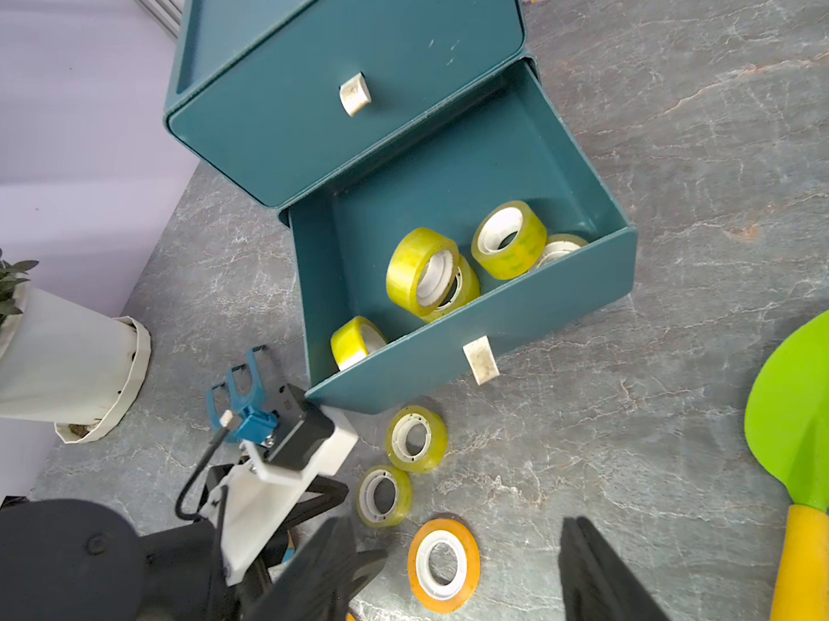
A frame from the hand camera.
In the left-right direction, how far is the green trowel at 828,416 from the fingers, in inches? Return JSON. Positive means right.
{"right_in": 8.5}

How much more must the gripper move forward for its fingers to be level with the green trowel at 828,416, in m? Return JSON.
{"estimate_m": 0.116}

